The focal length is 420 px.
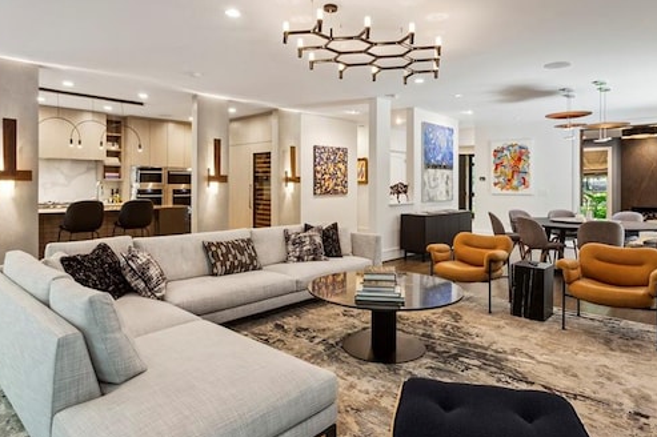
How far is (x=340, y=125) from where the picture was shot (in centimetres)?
894

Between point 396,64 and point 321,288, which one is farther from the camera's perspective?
point 396,64

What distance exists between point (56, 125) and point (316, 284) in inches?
268

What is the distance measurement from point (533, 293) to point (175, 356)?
127 inches

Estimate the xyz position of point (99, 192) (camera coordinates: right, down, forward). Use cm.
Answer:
(-460, -54, 852)

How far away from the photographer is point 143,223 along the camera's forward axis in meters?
6.71

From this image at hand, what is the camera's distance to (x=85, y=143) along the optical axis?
804cm

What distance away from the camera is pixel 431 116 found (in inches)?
314

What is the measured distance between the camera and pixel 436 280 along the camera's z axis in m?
3.64

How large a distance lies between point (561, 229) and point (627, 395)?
3.68m

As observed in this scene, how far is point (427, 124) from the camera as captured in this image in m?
7.84

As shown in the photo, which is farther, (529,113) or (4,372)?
(529,113)

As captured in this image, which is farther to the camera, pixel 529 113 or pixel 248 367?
pixel 529 113

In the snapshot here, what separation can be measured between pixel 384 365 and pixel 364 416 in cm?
67

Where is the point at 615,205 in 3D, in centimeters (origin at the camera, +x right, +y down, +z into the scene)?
(714, -33, 1009)

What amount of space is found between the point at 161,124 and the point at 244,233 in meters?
5.75

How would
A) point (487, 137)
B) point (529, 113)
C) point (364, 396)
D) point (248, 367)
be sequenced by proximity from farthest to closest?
point (487, 137) → point (529, 113) → point (364, 396) → point (248, 367)

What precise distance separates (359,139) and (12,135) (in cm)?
751

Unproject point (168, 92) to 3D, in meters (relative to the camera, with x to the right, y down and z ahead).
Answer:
(-2.46, -1.96, 6.40)

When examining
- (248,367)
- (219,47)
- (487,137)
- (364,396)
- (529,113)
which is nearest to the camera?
(248,367)

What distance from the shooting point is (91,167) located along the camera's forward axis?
27.9ft

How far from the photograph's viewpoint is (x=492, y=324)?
382cm

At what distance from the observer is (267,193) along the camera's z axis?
345 inches
